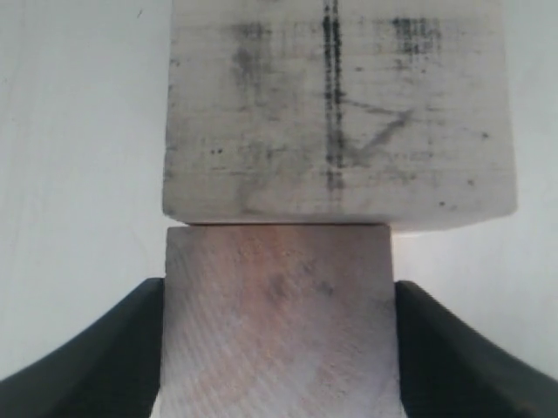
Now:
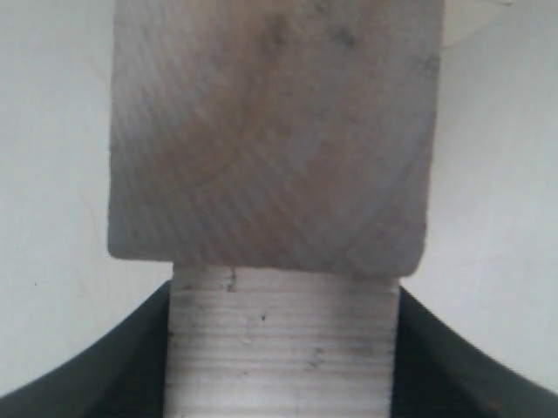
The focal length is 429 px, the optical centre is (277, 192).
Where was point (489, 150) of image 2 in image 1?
[464, 297]
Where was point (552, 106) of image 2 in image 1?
[509, 259]
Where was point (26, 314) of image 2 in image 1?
out of view
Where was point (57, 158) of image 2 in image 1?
hidden
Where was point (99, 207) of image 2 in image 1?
hidden
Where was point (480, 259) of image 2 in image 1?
hidden
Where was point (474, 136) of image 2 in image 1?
[450, 286]
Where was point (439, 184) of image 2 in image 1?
hidden
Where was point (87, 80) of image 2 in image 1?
[134, 258]
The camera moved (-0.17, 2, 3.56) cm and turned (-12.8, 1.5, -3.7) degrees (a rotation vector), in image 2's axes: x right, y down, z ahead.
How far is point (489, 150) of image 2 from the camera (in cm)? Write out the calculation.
Match in image 1: (464, 297)
Lens distortion: small
Without the rotation = (464, 297) rotated by (12.8, -1.5, 3.7) degrees = (441, 210)
Shift in y = 210 - 150 = 60 px
Pixels from centre = 210 - 192 = 18 px
Depth = (focal length * move down - pixels from centre * move ahead) / shift = (429 * 2 - 18 * 3.56) / 60 = (858 - 64.08) / 60 = 793.92 / 60 = 13.2 cm
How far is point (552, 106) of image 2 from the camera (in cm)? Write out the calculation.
Match in image 1: (509, 259)
Lens distortion: small
Without the rotation = (509, 259) rotated by (12.8, -1.5, 3.7) degrees = (490, 176)
Shift in y = 176 - 106 = 70 px
Pixels from centre = 176 - 192 = -16 px
Depth = (focal length * move down - pixels from centre * move ahead) / shift = (429 * 2 - (-16) * 3.56) / 70 = (858 - (-56.96)) / 70 = 914.96 / 70 = 13.1 cm
